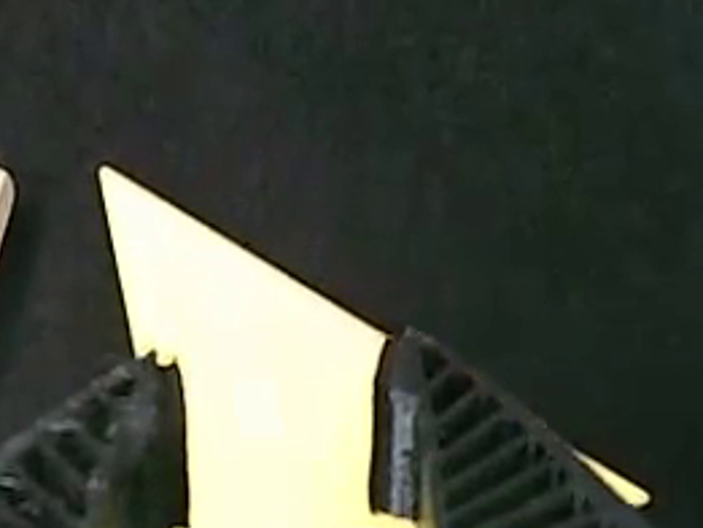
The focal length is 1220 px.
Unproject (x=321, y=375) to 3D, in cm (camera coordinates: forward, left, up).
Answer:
(19.0, 0.5, -1.7)

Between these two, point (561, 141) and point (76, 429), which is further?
point (561, 141)

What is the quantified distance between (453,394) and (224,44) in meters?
0.099

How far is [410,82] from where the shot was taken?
0.696ft

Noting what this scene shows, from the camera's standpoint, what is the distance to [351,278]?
198 mm

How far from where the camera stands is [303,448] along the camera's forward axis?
7.32 inches

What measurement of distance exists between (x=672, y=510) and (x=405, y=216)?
0.201 feet

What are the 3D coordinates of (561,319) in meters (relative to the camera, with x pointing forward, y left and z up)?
(0.201, -0.034, -0.009)

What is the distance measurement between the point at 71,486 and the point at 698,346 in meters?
0.126

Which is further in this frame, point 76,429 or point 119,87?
point 119,87

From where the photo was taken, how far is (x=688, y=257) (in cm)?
20.8

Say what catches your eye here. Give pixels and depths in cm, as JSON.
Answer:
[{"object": "yellow triangle", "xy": [257, 330], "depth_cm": 19.2}]

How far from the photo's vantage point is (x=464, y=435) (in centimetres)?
12.5

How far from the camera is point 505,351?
0.197 m

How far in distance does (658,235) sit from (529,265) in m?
0.023

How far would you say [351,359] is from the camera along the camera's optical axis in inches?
7.56

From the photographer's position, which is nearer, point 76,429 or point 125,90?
point 76,429

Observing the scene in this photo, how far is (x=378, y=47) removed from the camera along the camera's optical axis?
0.214 metres
